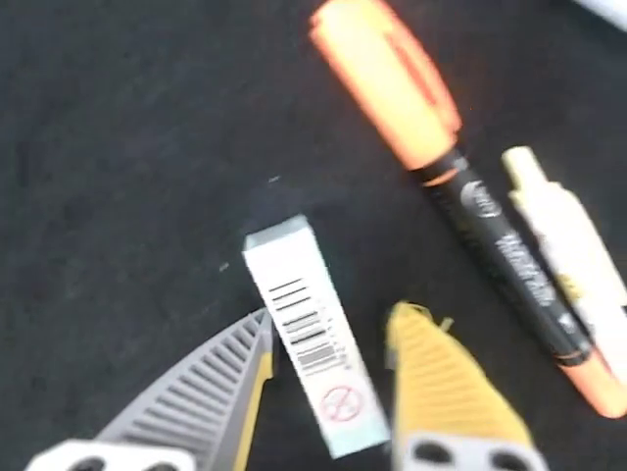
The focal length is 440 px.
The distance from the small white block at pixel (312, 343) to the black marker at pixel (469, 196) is 6 centimetres.
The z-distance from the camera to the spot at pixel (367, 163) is 13 centimetres.
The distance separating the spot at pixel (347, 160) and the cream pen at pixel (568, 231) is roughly 7 centimetres.
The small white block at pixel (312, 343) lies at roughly 12 centimetres from the camera.
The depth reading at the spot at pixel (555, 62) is 12 centimetres.
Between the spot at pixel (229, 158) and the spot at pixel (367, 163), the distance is 4 centimetres.
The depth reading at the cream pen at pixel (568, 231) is 13 centimetres.
